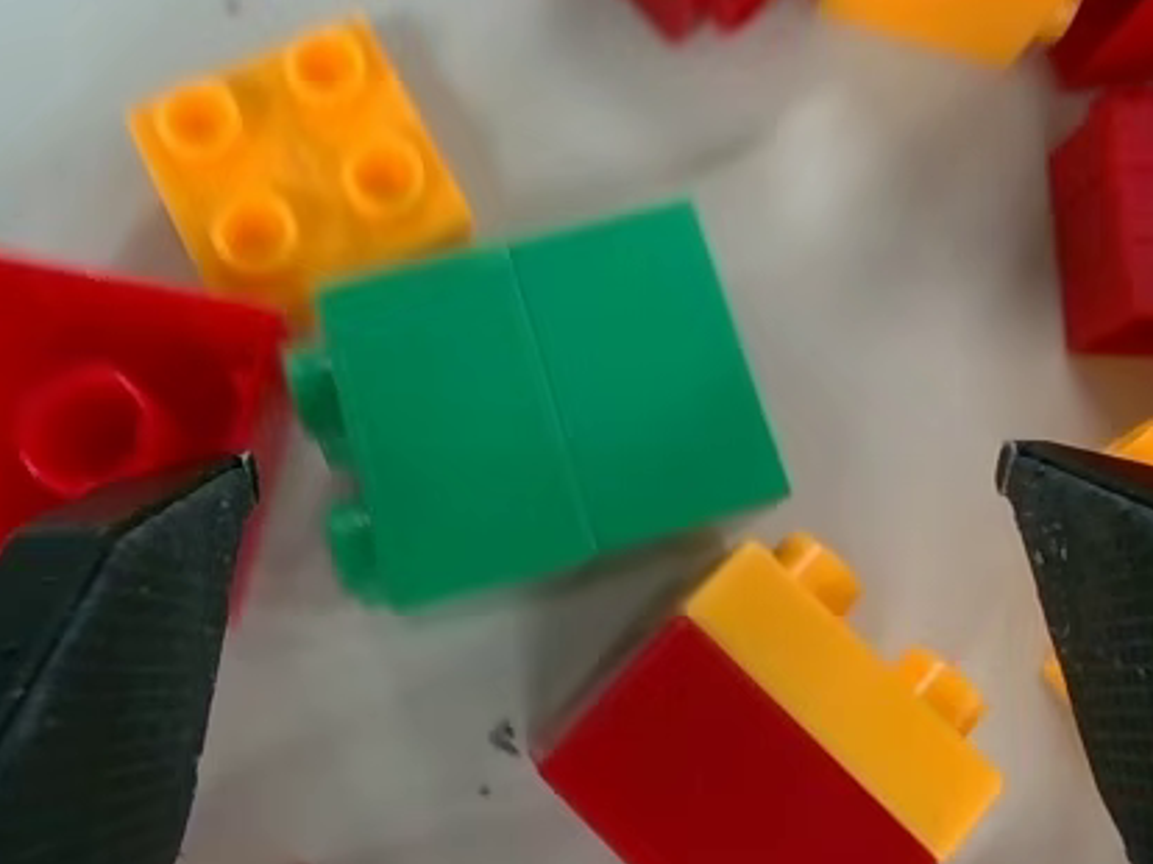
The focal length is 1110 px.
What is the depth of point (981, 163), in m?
0.148
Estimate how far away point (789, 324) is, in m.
0.138
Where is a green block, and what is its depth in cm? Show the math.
Location: (650, 380)
Edge pixels: (605, 220), (695, 525)
Apparent size = sqrt((695 - 605)^2 + (525 - 220)^2) = 318 px
True size: about 3.3 cm
Depth = focal length * true size / apparent size = 1110 * 3.3 / 318 = 11.5 cm
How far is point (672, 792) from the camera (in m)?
0.103
